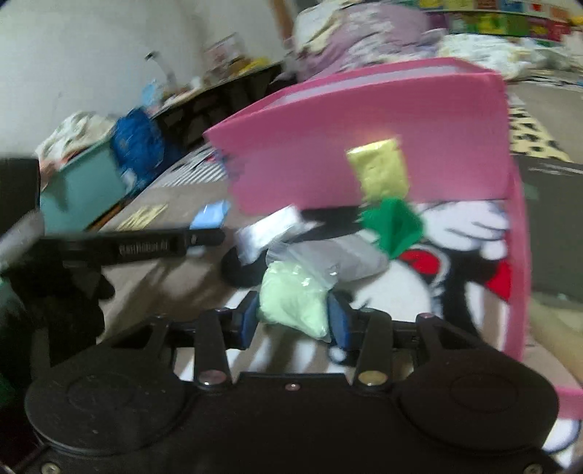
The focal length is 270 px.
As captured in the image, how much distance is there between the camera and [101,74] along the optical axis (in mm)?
1117

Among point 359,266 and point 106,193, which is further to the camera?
point 106,193

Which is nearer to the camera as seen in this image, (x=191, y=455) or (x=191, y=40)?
(x=191, y=455)

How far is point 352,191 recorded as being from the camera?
0.245 m

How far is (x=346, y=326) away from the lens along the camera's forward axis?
9.4 centimetres

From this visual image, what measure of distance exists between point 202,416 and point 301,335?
0.383 feet

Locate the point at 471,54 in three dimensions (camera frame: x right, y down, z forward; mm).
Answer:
(651, -658, 658)

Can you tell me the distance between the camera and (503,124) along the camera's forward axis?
0.148 m

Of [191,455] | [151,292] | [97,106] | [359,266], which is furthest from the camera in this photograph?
[97,106]

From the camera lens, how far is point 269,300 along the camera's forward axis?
0.132 meters

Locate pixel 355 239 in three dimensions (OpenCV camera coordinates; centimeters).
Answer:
(4.3, 0.3, 18.4)

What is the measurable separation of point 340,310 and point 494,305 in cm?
11.0

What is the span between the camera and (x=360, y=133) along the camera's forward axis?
207 millimetres

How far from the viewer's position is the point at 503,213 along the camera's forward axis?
0.190 meters

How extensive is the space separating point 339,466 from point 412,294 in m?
0.143

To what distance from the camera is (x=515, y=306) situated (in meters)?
0.118

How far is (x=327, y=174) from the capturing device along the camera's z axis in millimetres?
246

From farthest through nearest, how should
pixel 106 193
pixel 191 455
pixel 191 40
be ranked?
1. pixel 191 40
2. pixel 106 193
3. pixel 191 455

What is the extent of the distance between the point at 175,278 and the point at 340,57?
1.264 meters

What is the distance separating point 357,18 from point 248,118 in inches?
47.96

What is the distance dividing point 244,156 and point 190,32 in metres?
2.169

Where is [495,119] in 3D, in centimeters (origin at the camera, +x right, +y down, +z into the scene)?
(15.4, -8.8, 14.9)

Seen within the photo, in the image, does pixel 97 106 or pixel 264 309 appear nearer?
pixel 264 309
